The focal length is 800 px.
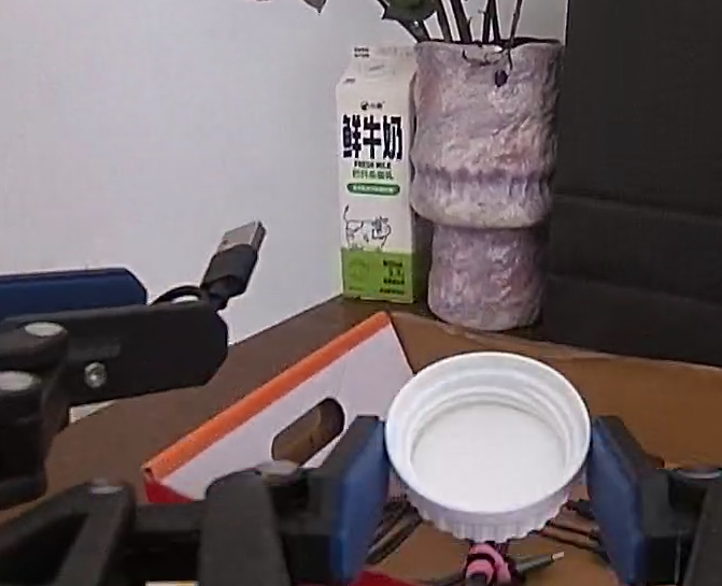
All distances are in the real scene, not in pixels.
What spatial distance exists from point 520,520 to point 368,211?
60.3 centimetres

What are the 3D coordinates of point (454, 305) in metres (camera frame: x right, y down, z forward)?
(0.080, 0.011, 0.682)

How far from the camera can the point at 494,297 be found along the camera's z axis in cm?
66.2

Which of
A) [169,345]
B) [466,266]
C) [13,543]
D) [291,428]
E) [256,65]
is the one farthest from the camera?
[256,65]

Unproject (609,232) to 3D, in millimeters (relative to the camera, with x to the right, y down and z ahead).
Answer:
(182, -44, 568)

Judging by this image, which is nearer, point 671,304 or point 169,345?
point 169,345

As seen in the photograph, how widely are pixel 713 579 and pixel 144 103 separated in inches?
42.46

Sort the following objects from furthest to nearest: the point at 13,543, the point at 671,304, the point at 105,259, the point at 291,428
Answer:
the point at 105,259, the point at 671,304, the point at 291,428, the point at 13,543

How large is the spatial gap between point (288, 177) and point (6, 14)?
28.90 inches

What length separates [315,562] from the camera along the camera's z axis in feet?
0.32

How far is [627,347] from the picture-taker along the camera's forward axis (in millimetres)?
580

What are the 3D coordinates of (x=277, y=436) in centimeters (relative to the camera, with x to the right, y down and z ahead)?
(-4.6, 7.6, 42.3)

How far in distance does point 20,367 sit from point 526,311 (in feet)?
1.90

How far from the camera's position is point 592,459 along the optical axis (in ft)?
0.41

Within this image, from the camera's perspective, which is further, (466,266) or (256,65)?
(256,65)

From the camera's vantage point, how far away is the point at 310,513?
10.0cm

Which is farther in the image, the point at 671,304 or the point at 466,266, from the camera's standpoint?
the point at 466,266

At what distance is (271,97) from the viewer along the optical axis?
2.948 ft

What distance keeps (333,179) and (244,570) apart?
0.81 meters

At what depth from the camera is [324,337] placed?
68.1 centimetres

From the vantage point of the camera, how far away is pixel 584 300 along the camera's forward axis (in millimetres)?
593

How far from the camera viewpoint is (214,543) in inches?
3.20

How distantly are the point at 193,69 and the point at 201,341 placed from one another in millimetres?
873
